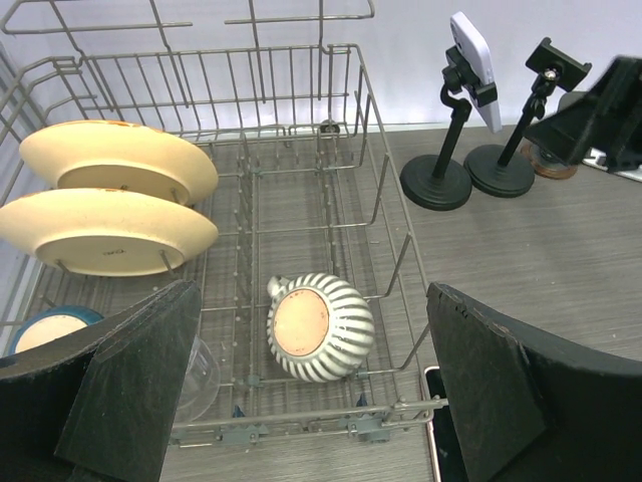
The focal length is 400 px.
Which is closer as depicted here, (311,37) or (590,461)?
(590,461)

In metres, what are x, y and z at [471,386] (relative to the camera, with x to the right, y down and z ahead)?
(0.042, 0.040, 0.109)

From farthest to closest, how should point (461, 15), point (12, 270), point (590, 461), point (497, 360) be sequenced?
point (12, 270) > point (461, 15) > point (497, 360) > point (590, 461)

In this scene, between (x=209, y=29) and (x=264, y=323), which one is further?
(x=209, y=29)

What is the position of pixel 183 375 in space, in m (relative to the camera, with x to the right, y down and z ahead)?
(-0.047, 0.044, 0.131)

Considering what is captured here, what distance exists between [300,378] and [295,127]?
0.44 metres

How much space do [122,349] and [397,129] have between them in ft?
2.23

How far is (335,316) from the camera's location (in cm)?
33.9

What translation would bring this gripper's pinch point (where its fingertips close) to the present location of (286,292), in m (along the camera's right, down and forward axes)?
(-0.030, 0.028, 0.219)

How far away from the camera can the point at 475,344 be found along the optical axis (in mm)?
106

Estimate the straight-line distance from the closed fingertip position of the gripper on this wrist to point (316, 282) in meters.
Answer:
0.21

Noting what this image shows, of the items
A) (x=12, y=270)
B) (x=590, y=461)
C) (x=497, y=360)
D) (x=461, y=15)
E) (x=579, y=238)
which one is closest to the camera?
(x=590, y=461)

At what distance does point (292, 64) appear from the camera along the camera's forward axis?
1.910ft

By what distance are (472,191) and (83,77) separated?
60.7 cm

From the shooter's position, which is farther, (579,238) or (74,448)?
(579,238)

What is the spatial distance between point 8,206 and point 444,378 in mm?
355

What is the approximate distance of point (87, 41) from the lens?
1.751 feet

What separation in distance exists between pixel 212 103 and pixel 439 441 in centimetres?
55.0

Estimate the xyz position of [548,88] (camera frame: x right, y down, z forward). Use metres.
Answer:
(0.297, -0.202, 0.511)

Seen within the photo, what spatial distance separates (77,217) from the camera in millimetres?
321

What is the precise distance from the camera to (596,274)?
0.54 meters

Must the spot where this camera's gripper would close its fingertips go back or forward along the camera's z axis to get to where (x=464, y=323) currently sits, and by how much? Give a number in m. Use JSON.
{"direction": "back", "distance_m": 0.036}

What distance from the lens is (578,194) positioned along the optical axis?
62.4cm

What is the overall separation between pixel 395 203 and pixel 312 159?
158 millimetres

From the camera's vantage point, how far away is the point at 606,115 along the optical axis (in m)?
0.35

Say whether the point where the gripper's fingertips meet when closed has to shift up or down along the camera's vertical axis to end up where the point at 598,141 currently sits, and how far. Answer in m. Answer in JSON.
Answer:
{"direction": "up", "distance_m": 0.113}

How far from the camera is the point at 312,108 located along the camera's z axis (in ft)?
2.10
